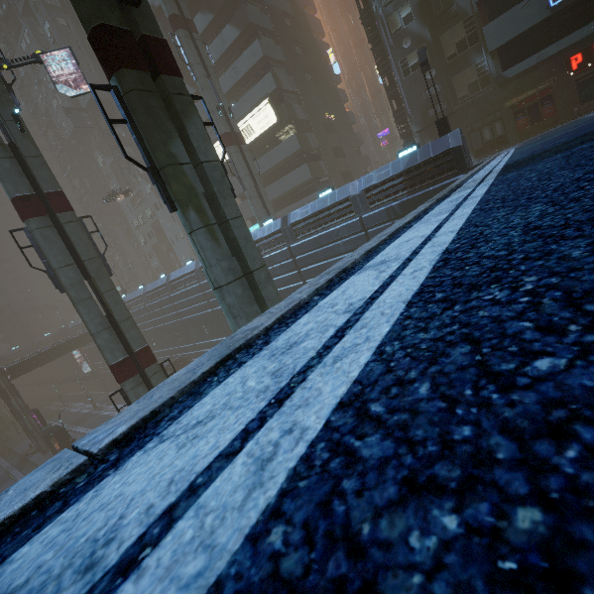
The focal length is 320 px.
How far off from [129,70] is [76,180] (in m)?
68.6

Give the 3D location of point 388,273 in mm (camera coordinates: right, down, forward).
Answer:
(538, -140, 1871)

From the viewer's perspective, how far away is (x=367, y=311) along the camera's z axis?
1.36 meters

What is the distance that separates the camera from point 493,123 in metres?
24.4

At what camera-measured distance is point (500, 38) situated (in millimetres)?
20079

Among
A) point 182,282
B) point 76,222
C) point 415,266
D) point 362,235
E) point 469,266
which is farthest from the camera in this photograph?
point 182,282

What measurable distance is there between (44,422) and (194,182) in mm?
42956

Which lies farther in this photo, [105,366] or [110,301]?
[105,366]

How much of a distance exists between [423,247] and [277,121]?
34.6 meters

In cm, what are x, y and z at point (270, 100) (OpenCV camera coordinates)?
(-264, -1937, 3156)

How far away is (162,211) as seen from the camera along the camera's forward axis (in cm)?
5255

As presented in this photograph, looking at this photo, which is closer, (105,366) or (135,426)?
(135,426)

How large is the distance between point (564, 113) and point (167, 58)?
26.1 meters

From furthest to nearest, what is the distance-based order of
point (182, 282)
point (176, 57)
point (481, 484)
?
1. point (176, 57)
2. point (182, 282)
3. point (481, 484)

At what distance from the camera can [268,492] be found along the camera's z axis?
600 mm

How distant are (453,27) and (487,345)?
3203cm

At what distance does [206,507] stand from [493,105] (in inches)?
1227

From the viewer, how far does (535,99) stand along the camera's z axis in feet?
73.9

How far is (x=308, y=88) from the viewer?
118 ft

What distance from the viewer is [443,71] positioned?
80.0 feet

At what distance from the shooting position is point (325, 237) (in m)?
21.3

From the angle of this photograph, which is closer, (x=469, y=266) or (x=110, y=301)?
(x=469, y=266)

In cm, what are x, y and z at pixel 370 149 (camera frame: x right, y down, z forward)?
(1286, -2586, 5583)
